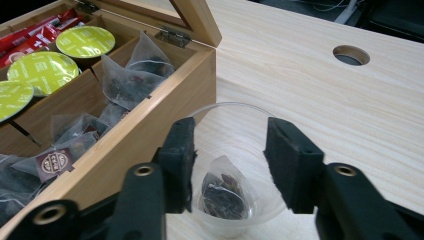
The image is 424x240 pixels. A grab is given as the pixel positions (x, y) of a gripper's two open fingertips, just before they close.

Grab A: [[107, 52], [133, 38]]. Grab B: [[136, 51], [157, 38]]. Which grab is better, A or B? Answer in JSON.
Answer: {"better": "B", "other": "misses"}

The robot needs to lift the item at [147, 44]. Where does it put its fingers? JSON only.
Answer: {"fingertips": [[135, 52], [156, 37]]}

